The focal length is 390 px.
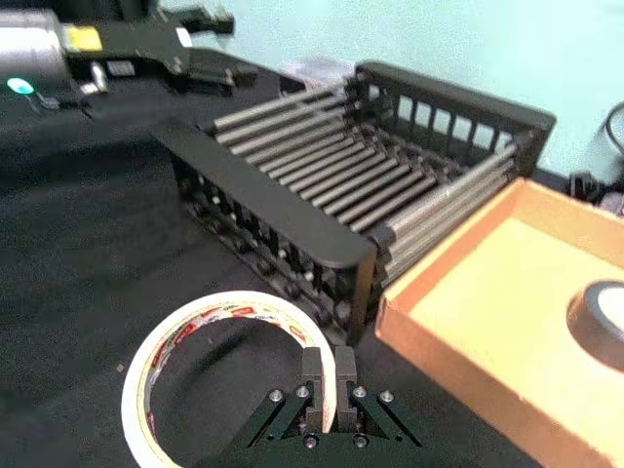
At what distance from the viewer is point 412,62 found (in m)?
0.49

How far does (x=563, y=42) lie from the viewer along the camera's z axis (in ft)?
1.21

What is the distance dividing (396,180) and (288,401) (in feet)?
0.95

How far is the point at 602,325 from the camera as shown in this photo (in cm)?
23.2

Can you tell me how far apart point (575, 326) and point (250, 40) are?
699 mm

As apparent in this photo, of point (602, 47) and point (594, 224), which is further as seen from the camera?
point (602, 47)

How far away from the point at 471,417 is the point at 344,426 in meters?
0.10

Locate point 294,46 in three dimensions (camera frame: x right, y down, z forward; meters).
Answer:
(-0.033, -0.323, 0.638)

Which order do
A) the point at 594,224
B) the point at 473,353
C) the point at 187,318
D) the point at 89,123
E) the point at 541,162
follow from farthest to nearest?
the point at 89,123, the point at 541,162, the point at 594,224, the point at 473,353, the point at 187,318

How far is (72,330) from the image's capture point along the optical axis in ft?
0.84

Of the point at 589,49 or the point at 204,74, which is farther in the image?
the point at 589,49

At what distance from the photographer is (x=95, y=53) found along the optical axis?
30.0 cm

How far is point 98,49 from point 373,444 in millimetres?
341

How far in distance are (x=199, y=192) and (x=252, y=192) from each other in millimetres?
136

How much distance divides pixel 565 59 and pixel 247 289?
1.228ft

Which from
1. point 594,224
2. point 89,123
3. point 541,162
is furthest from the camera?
point 89,123

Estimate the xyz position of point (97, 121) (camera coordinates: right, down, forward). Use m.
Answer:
(-0.294, -0.161, 0.517)

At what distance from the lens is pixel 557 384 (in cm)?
23.1

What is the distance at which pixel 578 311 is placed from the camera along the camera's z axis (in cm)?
25.3

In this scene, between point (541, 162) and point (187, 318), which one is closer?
point (187, 318)

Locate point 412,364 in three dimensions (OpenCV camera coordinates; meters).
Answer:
(0.062, 0.079, 0.242)

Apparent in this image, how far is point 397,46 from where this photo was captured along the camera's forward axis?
19.71 inches

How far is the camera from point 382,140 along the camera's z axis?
44.5cm
